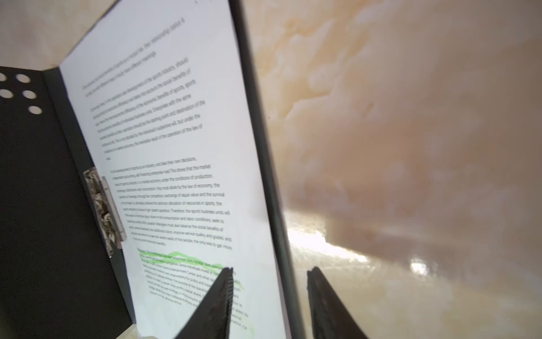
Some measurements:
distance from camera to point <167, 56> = 0.129 metres.
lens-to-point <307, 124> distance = 0.099 metres.
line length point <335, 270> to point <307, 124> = 0.081 metres.
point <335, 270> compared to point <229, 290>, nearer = Point <229, 290>.
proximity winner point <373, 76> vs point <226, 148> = Point <373, 76>.
